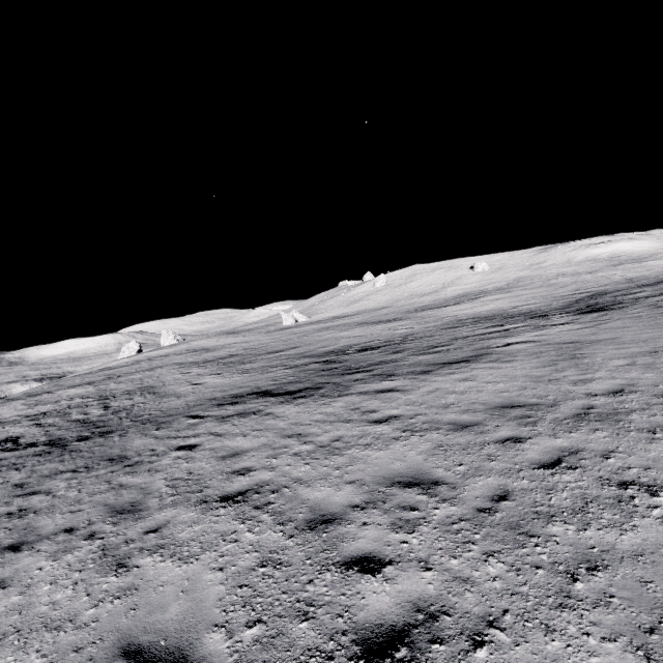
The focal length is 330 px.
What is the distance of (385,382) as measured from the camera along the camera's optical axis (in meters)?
13.0

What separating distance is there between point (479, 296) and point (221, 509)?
48583 mm

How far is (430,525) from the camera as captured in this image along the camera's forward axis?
470 cm

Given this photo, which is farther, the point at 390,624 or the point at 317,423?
the point at 317,423

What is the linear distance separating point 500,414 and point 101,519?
8.92m

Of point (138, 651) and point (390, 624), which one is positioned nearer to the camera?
point (390, 624)

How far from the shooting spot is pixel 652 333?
12.8 metres

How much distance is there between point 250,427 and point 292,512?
17.5ft

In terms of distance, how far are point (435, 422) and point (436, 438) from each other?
96 cm

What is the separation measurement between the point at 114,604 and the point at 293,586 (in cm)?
242

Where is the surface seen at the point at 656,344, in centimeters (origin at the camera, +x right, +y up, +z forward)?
(1103, -44, 1126)

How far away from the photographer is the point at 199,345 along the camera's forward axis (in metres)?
57.7

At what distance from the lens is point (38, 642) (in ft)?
13.0

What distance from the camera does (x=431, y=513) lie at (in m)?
4.95

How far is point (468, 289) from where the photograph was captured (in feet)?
199

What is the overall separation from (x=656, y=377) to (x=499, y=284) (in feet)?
180

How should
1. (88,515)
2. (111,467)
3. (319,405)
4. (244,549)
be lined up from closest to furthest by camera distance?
(244,549) → (88,515) → (111,467) → (319,405)

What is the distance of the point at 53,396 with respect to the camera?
27609 millimetres

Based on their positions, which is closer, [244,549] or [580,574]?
[580,574]

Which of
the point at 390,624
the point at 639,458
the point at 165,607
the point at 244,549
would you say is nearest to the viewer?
the point at 390,624

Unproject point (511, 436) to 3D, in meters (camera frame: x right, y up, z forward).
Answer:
(3.70, -2.16, 6.82)

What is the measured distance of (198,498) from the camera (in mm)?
6672

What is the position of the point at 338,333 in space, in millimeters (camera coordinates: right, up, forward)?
(778, -179, 38281)
